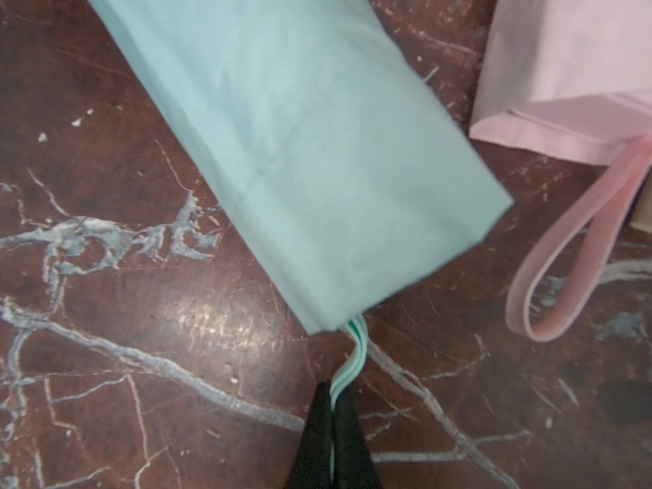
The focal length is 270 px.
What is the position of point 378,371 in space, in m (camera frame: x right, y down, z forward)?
(0.019, 0.043, 0.101)

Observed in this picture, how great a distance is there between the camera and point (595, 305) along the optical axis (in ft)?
0.31

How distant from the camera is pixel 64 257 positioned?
0.11m

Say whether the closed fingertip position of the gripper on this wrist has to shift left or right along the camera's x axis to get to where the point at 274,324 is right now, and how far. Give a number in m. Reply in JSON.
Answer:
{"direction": "left", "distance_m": 0.021}

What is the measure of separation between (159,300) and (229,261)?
0.102 ft

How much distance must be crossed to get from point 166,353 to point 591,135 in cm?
16.7

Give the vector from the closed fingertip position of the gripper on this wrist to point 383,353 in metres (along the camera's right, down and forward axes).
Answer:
(0.019, -0.012, 0.005)

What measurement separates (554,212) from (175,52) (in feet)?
0.42

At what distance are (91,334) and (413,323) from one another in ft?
0.41

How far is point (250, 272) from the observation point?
104mm

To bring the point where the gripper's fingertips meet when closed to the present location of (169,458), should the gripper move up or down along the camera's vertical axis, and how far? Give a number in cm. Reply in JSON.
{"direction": "down", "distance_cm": 2.8}

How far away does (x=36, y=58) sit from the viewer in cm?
11.0

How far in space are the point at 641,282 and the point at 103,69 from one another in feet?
0.69

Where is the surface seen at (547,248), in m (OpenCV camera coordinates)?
(0.064, 0.001, 0.079)

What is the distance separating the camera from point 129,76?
0.11 m

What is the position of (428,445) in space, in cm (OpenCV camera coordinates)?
(3.7, 6.8, 10.0)

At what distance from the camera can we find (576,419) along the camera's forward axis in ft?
0.32

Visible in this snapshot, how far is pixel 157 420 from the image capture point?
108mm

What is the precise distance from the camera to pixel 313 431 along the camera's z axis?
72 millimetres

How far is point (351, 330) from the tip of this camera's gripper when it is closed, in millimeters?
22

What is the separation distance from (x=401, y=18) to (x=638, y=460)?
0.17 m

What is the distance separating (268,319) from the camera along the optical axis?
0.341 feet
